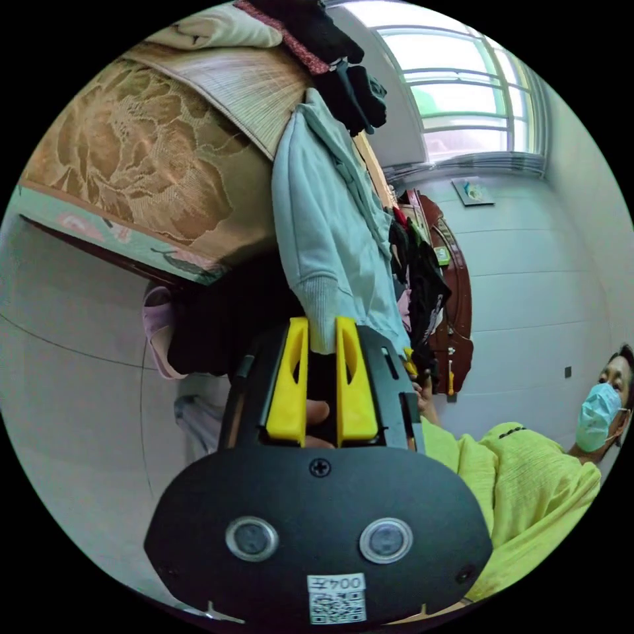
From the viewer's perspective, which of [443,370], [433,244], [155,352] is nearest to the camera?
[155,352]

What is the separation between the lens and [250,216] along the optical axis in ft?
0.682

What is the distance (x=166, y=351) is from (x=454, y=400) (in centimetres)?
216.7

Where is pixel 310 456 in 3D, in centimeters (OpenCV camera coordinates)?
(-0.3, 4.1, 4.9)

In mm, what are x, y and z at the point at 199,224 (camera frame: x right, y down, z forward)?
(-151, -126, 190)

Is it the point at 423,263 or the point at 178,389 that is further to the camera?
the point at 423,263

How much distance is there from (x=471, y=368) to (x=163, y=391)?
2.267 m

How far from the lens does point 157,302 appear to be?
46.8cm

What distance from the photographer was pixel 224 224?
203mm

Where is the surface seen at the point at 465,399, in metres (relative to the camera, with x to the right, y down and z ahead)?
(1.435, 0.740, 1.405)

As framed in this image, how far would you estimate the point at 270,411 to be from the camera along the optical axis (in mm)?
67

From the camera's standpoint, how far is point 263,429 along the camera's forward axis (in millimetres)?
62

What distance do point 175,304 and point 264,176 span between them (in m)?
0.520

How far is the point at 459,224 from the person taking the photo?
5.762 ft

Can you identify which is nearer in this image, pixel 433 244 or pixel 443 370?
pixel 443 370

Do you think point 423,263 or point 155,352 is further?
point 423,263

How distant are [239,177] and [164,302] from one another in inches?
20.69

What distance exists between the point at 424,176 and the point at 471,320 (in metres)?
2.217

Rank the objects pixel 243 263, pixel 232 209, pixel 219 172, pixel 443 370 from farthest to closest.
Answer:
pixel 443 370, pixel 243 263, pixel 232 209, pixel 219 172

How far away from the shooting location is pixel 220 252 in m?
0.249

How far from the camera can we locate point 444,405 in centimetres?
149.8

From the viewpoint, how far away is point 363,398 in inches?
2.88

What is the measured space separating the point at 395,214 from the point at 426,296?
0.663 m
